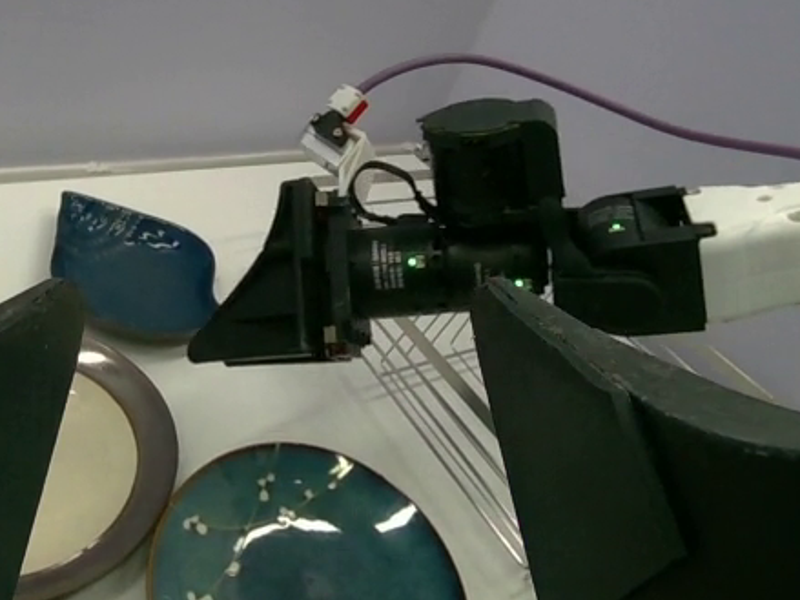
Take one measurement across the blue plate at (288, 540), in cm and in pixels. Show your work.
Physical size ≈ 20.1 cm
Edge pixels: (153, 539), (438, 539)
Size in the image = 438 - 153 = 285 px
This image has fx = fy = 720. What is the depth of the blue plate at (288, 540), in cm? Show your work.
Depth = focal length · physical size / size in the image = 720 · 20.1 / 285 = 50.8 cm
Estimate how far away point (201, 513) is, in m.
0.476
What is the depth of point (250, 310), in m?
0.411
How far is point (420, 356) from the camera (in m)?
0.705
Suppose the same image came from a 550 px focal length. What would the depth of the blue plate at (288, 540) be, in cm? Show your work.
Depth = focal length · physical size / size in the image = 550 · 20.1 / 285 = 38.8 cm
